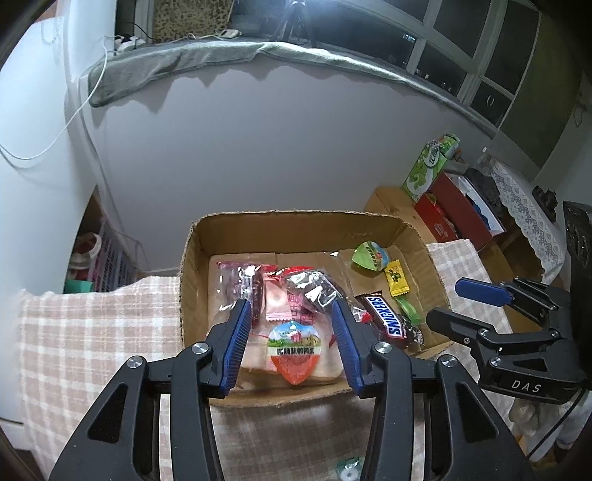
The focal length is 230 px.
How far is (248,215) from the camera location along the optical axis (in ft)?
0.72

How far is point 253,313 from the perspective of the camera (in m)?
0.16

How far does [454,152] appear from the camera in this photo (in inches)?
25.34

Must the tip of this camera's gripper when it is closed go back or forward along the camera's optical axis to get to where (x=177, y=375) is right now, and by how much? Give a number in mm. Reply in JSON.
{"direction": "back", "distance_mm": 71}

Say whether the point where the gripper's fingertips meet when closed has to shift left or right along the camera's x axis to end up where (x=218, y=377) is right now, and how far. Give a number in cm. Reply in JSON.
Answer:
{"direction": "left", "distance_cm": 2.4}

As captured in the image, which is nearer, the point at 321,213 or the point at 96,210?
the point at 321,213

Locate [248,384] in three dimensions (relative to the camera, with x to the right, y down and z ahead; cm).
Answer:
(-3.7, 11.9, 16.8)

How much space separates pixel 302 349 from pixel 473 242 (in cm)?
74.5

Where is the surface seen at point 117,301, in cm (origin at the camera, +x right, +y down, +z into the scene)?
(-19.4, 6.1, 19.4)

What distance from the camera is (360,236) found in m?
0.27

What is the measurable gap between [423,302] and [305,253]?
6.26 inches

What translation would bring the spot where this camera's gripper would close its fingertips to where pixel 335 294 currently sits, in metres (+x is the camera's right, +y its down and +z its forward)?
(0.036, 0.004, 0.050)

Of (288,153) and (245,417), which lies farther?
(288,153)

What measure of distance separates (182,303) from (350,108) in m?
0.61

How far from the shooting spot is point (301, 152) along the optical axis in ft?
2.02

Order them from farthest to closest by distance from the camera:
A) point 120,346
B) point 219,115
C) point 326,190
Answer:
point 326,190, point 219,115, point 120,346

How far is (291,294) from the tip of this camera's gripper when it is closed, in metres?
0.06

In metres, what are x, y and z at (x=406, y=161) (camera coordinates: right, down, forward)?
(0.438, -0.320, 0.745)

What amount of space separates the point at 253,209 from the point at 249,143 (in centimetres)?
25.1

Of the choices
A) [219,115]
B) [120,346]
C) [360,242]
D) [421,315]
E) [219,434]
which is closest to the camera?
[219,434]

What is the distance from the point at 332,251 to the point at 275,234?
0.08 meters

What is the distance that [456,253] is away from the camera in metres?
0.34

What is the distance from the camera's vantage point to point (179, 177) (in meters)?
0.56

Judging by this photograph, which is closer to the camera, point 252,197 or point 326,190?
point 252,197

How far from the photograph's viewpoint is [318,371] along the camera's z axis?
0.17 metres

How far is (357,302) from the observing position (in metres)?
0.24

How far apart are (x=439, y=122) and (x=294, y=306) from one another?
0.84m
